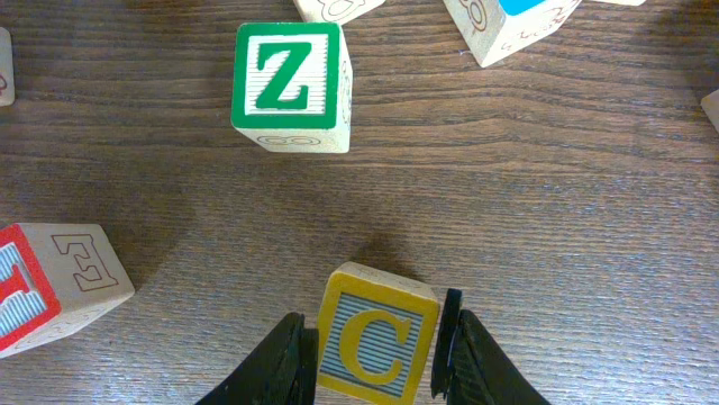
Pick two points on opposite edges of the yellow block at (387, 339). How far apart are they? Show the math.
Actual size ≈ 2.9 cm
Edge pixels: (318, 319), (428, 351)
Size in the image = √((428 - 318)² + (351 - 319)²) = 115 px
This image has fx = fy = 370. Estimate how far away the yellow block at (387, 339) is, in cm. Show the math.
Distance = focal length · actual size / size in the image = 370 · 2.9 / 115 = 9.3 cm
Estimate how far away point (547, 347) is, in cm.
11.8
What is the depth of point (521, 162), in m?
0.123
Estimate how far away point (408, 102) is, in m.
0.128
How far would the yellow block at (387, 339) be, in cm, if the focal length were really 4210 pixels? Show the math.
Distance = focal length · actual size / size in the image = 4210 · 2.9 / 115 = 106.2 cm
